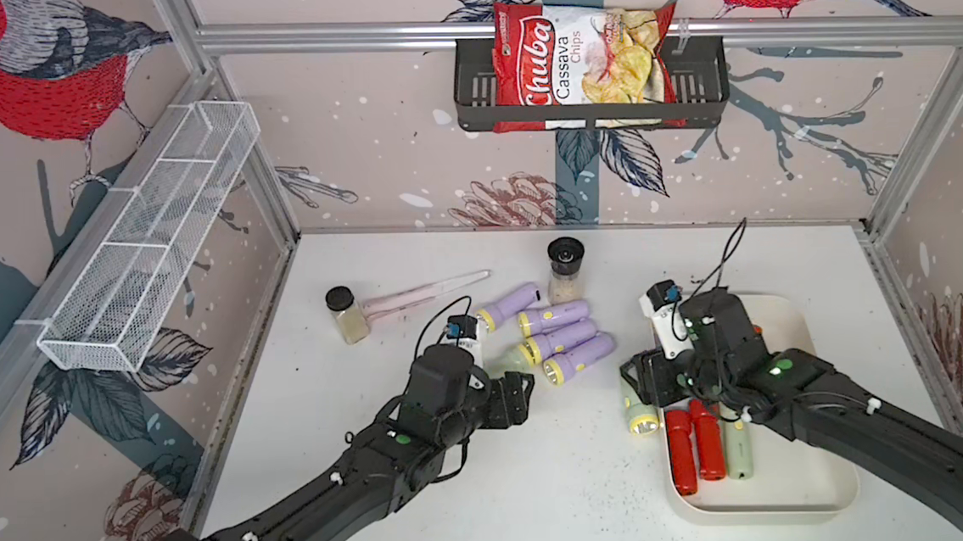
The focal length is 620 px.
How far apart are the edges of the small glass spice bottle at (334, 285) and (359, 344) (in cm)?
11.9
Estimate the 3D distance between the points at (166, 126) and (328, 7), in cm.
29.1
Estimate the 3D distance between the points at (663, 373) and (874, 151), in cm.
69.9
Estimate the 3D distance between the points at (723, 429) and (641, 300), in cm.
28.5
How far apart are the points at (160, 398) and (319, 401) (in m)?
0.219
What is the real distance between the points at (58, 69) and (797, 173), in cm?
115.7
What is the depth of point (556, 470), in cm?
91.4
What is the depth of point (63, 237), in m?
0.722
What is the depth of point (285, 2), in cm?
92.4
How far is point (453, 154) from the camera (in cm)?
115.1
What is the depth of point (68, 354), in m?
0.669
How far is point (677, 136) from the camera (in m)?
1.132
